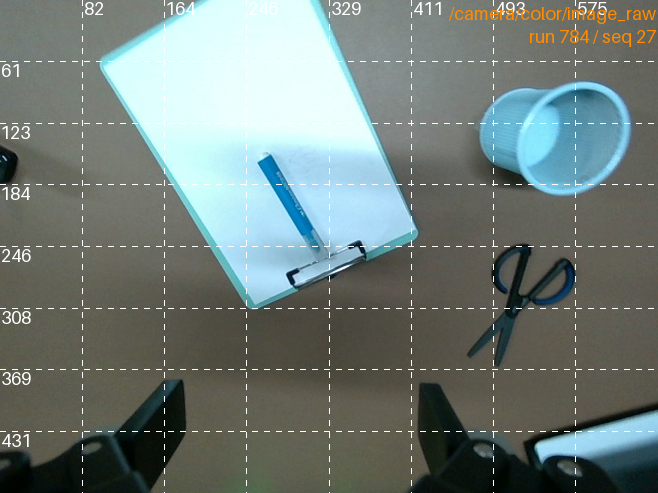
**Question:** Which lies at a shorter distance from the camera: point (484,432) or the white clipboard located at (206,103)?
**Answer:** white clipboard located at (206,103)

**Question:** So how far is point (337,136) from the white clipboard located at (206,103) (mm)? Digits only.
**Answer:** 139

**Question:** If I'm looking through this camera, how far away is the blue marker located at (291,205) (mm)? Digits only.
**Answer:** 427

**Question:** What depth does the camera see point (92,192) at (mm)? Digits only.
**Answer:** 439

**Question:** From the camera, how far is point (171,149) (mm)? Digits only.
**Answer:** 421

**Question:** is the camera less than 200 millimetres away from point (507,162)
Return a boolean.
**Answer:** False

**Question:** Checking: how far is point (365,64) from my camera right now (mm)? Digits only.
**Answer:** 392

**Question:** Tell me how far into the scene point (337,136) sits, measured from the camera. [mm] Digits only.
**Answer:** 414

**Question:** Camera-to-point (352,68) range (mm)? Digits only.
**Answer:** 394

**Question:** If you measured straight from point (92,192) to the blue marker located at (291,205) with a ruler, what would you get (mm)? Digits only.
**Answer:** 223

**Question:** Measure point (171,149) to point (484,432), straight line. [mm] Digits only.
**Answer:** 536

